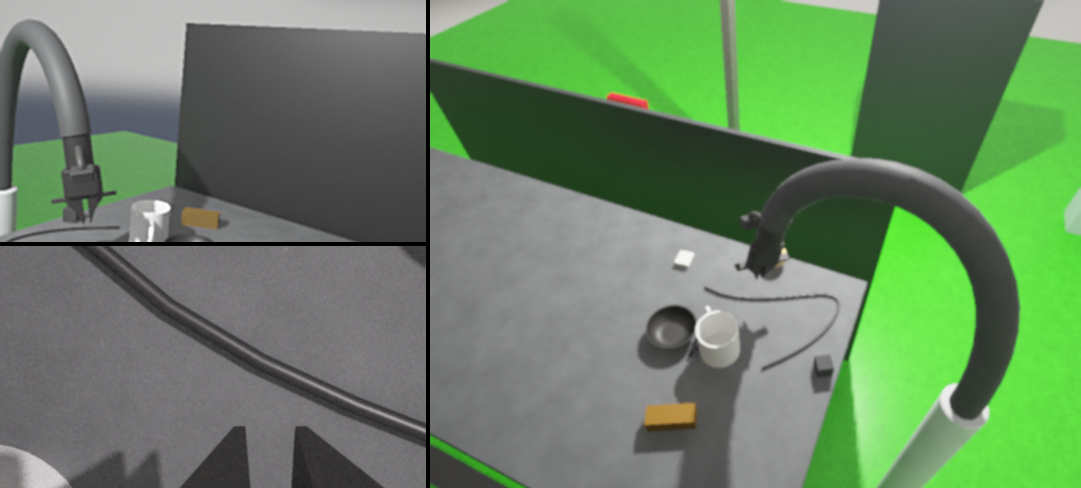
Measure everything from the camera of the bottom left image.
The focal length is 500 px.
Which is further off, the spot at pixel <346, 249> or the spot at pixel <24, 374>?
spot at pixel <24, 374>
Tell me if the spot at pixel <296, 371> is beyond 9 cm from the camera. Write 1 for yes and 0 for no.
1
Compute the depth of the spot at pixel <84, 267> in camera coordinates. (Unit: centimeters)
19.9
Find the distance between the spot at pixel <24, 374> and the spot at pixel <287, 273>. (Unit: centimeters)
12.1
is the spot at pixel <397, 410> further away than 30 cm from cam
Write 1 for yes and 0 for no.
0
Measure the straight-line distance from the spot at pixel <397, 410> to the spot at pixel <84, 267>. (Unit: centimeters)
13.5
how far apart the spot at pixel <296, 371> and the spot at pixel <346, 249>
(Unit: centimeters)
4.8
